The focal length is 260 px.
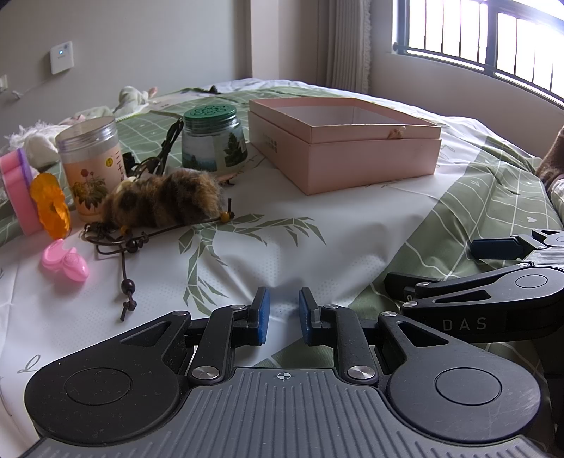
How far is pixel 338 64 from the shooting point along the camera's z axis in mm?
1688

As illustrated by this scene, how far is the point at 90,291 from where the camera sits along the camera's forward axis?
149 mm

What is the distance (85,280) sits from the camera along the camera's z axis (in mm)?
156

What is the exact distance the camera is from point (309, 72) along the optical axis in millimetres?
1801

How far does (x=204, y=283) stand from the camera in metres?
0.17

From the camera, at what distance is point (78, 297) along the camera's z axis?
143 mm

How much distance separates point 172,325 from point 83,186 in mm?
229

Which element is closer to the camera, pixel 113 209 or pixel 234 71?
pixel 113 209

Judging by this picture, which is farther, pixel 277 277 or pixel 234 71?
pixel 234 71

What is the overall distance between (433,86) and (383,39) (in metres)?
0.51

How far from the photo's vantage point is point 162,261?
177 mm

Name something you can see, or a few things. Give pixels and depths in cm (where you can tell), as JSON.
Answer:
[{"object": "beaded cord", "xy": [123, 243]}, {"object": "brown striped furry toy", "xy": [166, 201], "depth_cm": 19.3}, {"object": "open pink box", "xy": [344, 141], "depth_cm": 23.2}, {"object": "black cable", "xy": [169, 141]}, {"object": "orange plastic flower", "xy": [51, 204]}, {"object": "pink clip", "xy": [65, 262], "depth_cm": 15.2}]

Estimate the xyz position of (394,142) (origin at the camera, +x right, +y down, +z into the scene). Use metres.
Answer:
(0.121, -0.097, 0.255)

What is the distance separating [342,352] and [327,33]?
2248 millimetres

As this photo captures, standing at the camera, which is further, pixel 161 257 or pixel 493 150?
pixel 493 150

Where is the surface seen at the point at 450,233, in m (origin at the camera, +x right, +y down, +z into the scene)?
(0.152, 0.002, 0.204)

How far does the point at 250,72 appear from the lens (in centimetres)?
149.5

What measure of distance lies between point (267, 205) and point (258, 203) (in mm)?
10
